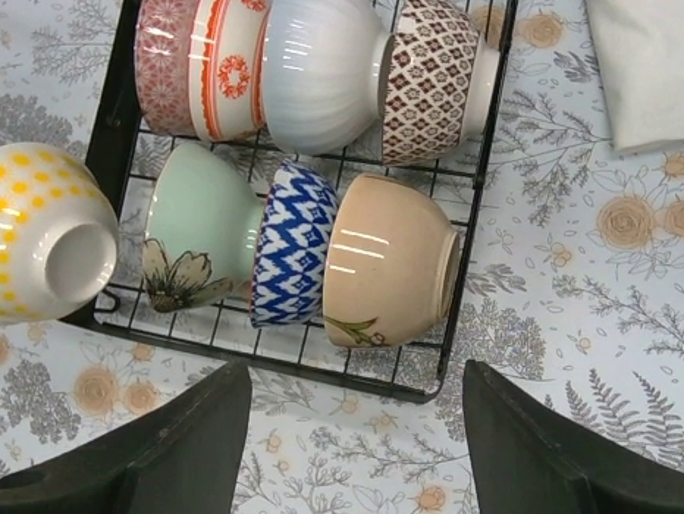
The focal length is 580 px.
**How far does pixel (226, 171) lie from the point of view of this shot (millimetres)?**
Around 388mm.

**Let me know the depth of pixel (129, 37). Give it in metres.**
It's about 0.449m away.

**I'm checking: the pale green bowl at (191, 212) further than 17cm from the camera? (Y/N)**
Y.

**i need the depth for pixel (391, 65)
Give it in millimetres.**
It's 340mm away.

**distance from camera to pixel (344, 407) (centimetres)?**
It's 43.8cm away.

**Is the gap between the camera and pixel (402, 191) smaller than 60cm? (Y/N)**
Y.

